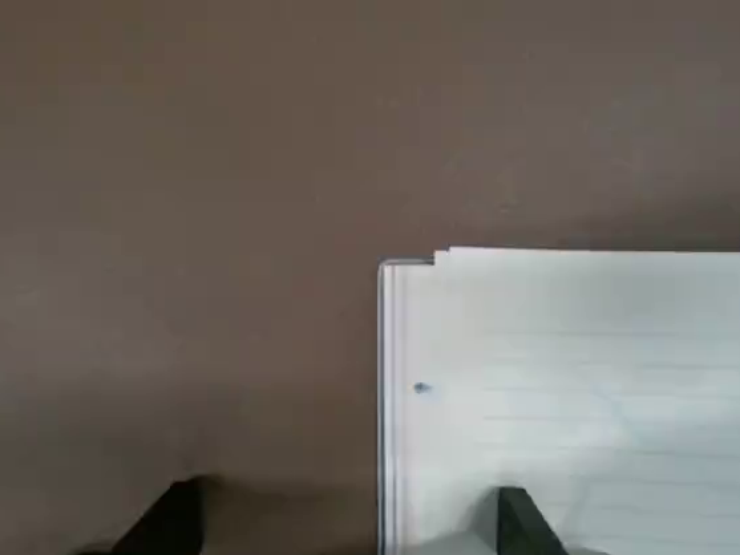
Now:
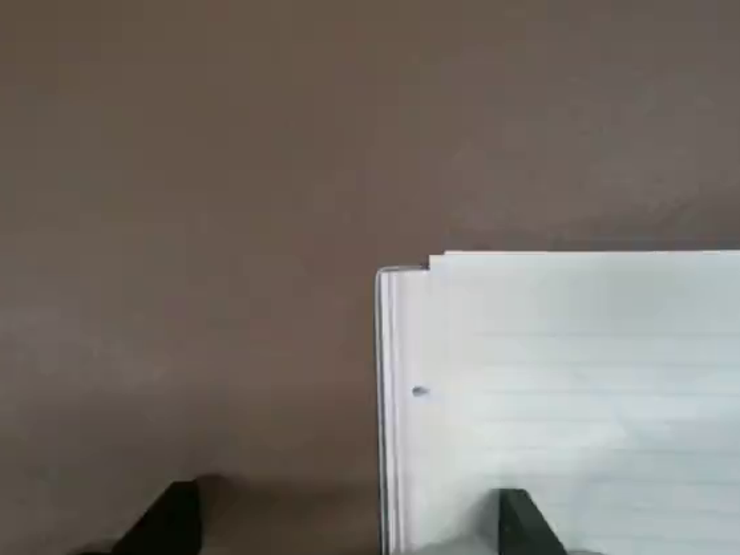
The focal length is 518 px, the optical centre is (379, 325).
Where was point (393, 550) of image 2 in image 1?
[390, 547]
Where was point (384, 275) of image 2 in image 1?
[388, 269]
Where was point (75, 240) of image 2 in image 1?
[69, 228]
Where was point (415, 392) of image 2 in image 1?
[417, 388]
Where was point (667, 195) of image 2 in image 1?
[673, 195]
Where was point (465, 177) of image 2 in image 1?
[470, 172]
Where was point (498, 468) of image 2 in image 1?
[498, 466]
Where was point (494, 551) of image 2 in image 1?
[493, 549]
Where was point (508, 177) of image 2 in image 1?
[513, 173]
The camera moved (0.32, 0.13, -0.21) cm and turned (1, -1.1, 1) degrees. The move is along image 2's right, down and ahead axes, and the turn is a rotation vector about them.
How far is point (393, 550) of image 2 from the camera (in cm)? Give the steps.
Match in image 1: (390, 547)
Lens distortion: small
With the camera's turn undone = (390, 547) rotated by (-1, 1.1, -1) degrees = (404, 558)
Shift in x = 404 - 393 = 11 px
Pixels from centre = 404 - 379 = 25 px
Depth = (focal length * move right - pixels from centre * move ahead) / shift = (518 * 0.32 - 25 * (-0.21)) / 11 = (165.76 - (-5.25)) / 11 = 171.01 / 11 = 15.5 cm
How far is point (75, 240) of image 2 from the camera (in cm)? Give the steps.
Match in image 1: (69, 228)
Lens distortion: small
With the camera's turn undone = (69, 228) rotated by (-1, 1.1, -1) degrees = (82, 244)
Shift in x = 82 - 75 = 7 px, too small to triangulate
Estimated depth ≈ 15.1 cm
